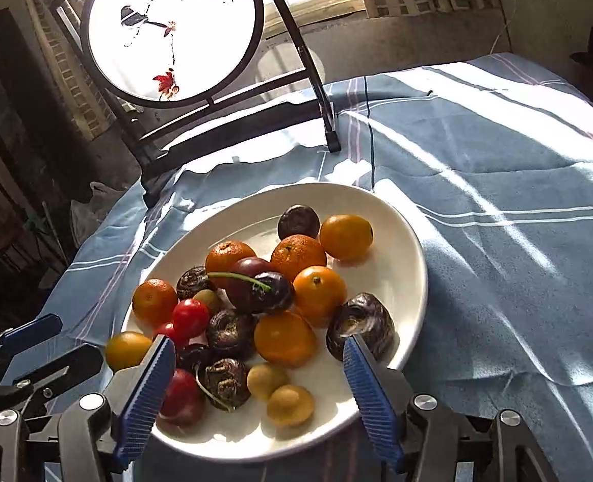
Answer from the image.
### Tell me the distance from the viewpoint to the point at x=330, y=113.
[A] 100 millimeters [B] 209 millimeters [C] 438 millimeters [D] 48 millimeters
[C]

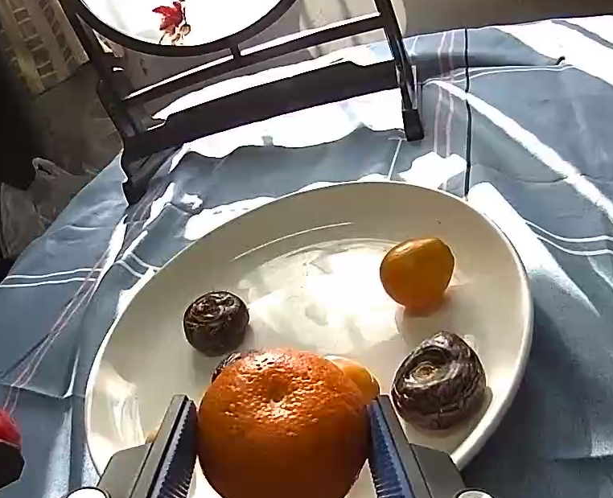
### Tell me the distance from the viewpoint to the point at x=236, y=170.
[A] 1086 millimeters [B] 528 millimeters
[B]

